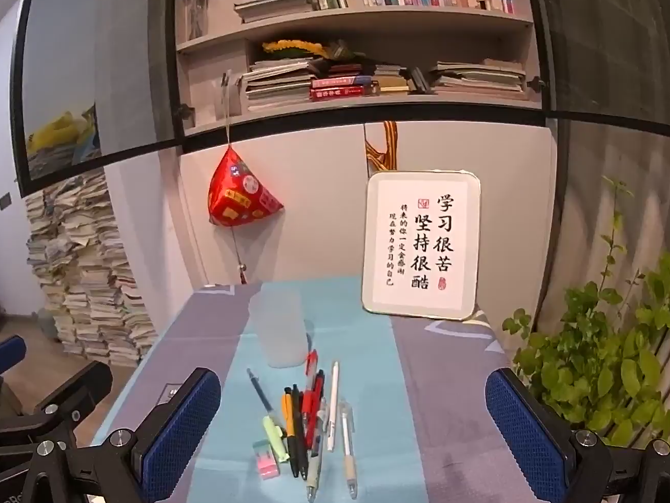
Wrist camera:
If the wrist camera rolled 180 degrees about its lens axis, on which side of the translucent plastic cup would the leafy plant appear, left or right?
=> left
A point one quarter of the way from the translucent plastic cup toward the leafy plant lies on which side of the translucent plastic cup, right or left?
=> right
